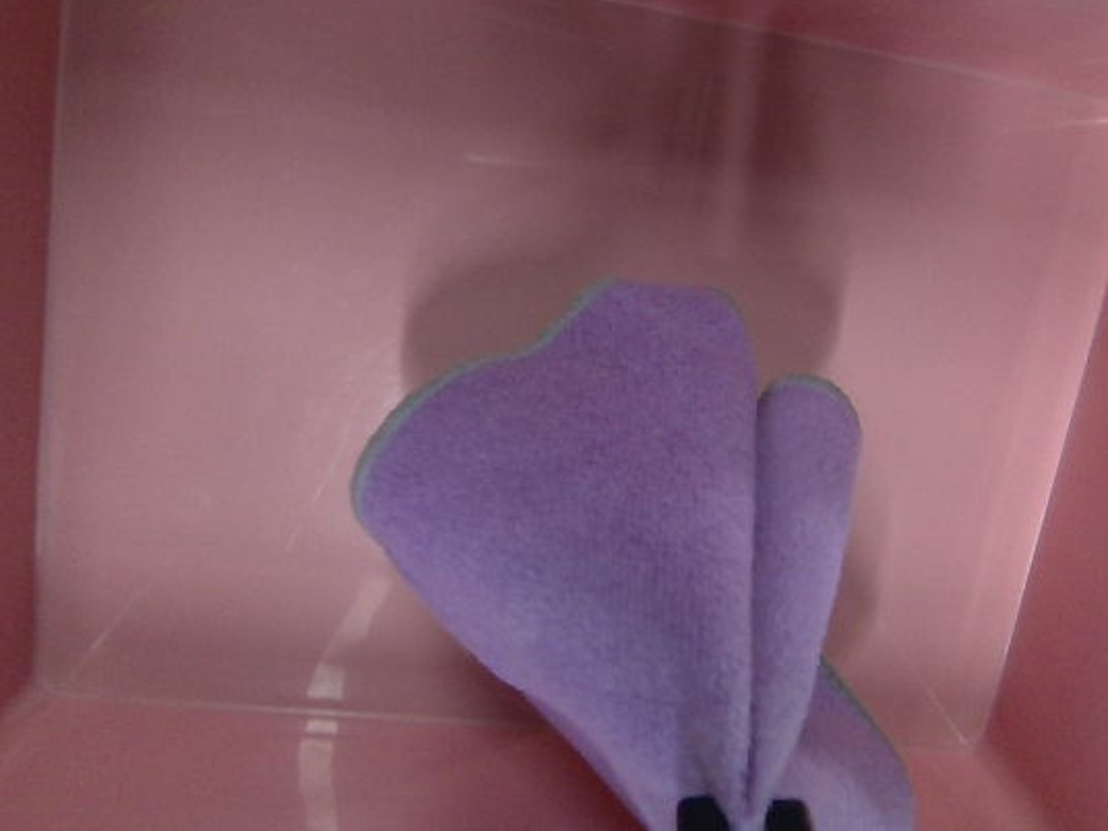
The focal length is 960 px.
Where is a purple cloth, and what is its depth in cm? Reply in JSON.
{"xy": [623, 521], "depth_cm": 18.2}
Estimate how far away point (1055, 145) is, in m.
0.282
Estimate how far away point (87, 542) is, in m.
0.265
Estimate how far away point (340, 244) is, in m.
0.258
